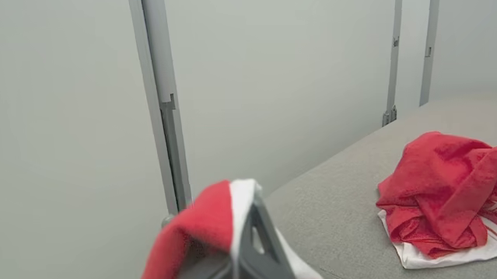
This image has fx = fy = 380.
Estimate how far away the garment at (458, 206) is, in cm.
46.6
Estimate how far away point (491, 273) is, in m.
0.42
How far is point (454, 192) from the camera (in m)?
0.45
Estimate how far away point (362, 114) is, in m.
1.45
